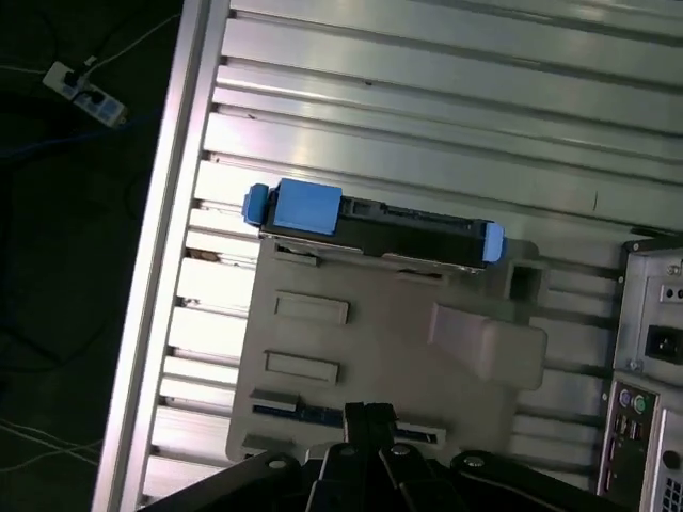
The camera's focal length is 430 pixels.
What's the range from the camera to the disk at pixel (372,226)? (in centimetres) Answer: Around 18.3 centimetres.
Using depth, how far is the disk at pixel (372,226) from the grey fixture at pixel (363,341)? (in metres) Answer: 0.163 metres
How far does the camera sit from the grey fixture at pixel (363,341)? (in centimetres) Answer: About 32.7 centimetres.
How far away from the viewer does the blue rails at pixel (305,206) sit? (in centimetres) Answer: Estimated at 18.0 centimetres.
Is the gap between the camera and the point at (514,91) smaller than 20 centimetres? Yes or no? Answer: no
